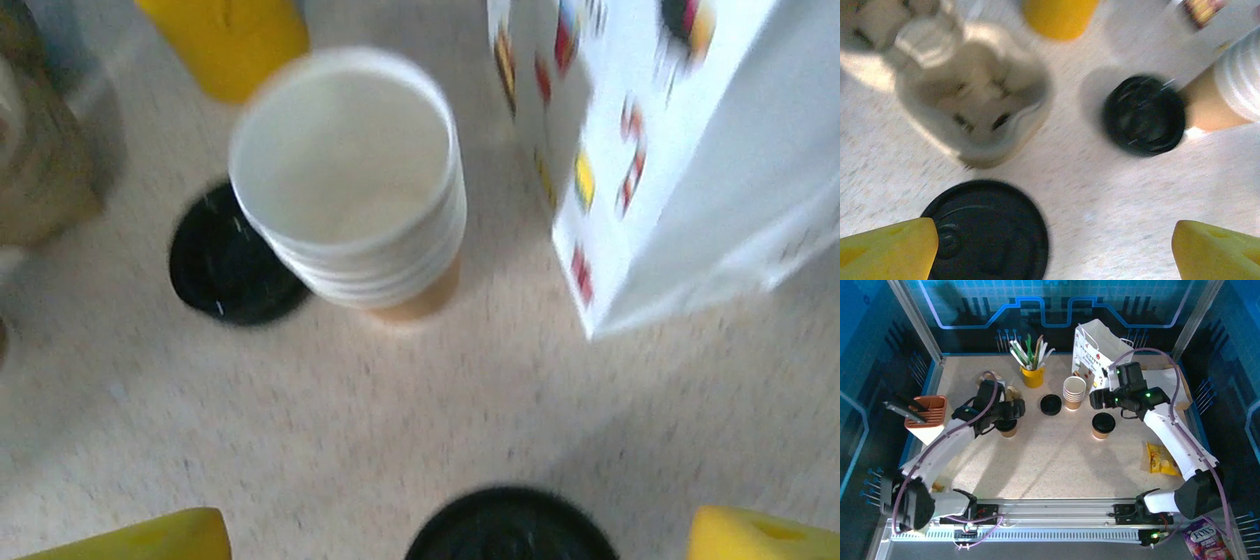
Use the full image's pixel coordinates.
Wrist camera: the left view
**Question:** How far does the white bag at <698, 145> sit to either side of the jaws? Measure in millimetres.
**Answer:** The lateral move that lines the hand up with the white bag at <698, 145> is 61 millimetres to the right.

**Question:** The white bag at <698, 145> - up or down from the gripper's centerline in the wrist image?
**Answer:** To line up on the white bag at <698, 145>, the camera view shows the gripper should go up.

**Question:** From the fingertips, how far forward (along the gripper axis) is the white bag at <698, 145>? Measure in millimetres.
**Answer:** Projected onto the approach axis, the distance from the fingertips to the white bag at <698, 145> comes to 76 millimetres.

